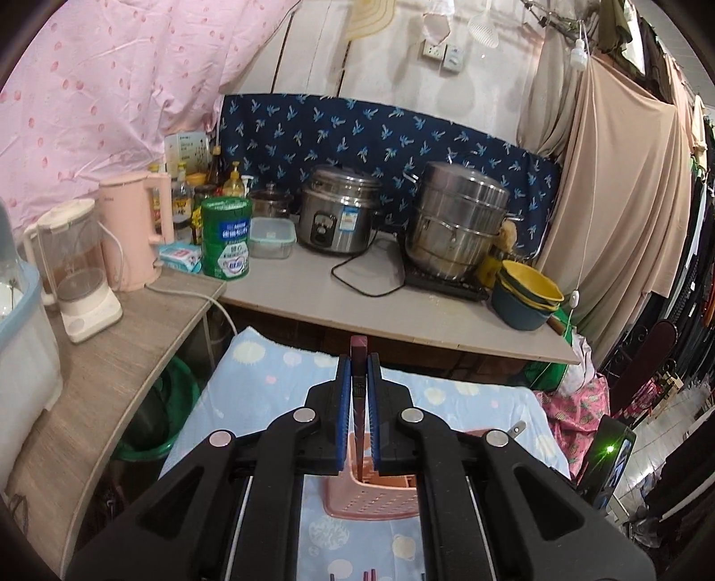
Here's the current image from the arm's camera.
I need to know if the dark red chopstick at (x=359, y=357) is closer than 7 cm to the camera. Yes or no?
No

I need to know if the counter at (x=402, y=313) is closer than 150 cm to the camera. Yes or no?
Yes

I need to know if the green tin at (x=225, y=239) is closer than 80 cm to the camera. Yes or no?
Yes

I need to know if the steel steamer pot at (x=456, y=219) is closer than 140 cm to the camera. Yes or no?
Yes

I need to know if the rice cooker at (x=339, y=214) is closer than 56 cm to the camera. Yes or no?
No

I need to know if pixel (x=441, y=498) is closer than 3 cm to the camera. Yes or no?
No

